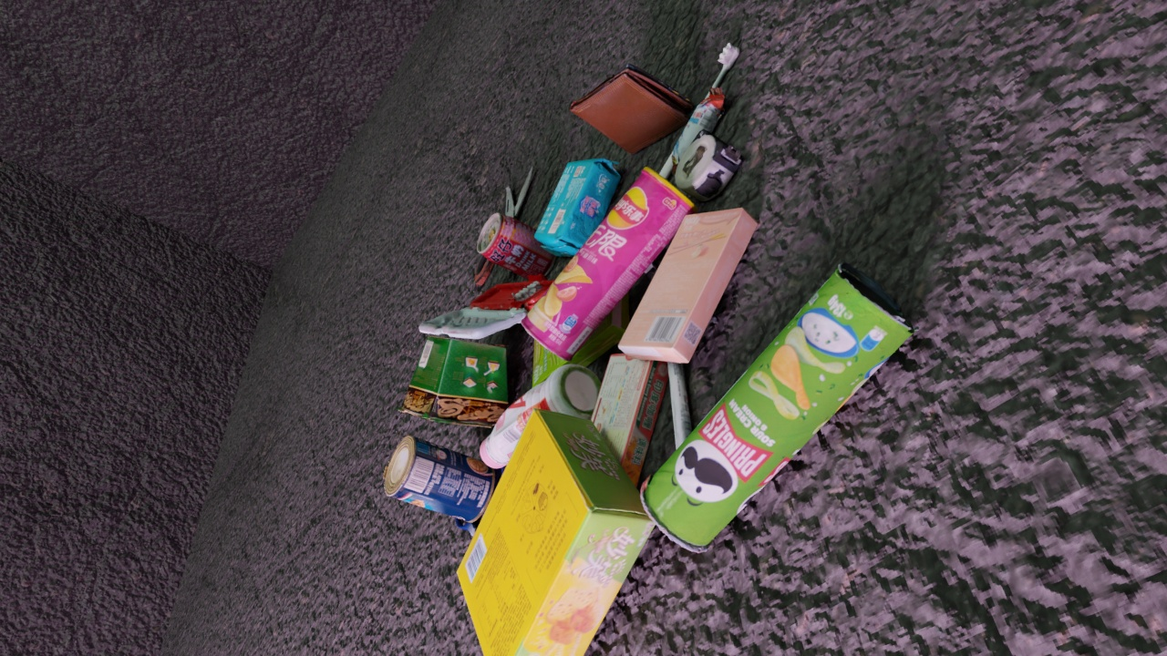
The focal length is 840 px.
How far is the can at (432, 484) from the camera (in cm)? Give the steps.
Edges: (388, 463), (489, 497)
True span parallel to the image plane ≈ 12.7 cm
Apparent span = √((489 - 388)² + (497 - 463)²) = 107 px
Distance = focal length · true span / apparent span = 840 · 12.7 / 107 = 99.7 cm
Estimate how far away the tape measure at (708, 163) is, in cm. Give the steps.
Edges: (723, 141), (686, 195)
True span parallel to the image plane ≈ 6.8 cm
Apparent span = √((723 - 686)² + (195 - 141)²) = 65 px
Distance = focal length · true span / apparent span = 840 · 6.8 / 65 = 87.9 cm
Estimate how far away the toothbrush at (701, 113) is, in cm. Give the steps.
Edges: (735, 46), (668, 178)
True span parallel to the image plane ≈ 16.8 cm
Apparent span = √((735 - 668)² + (178 - 46)²) = 148 px
Distance = focal length · true span / apparent span = 840 · 16.8 / 148 = 95.4 cm
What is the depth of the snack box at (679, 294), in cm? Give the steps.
Edges: (725, 209), (650, 360)
True span parallel to the image plane ≈ 15.9 cm
Apparent span = √((725 - 650)² + (360 - 209)²) = 169 px
Distance = focal length · true span / apparent span = 840 · 15.9 / 169 = 79.0 cm
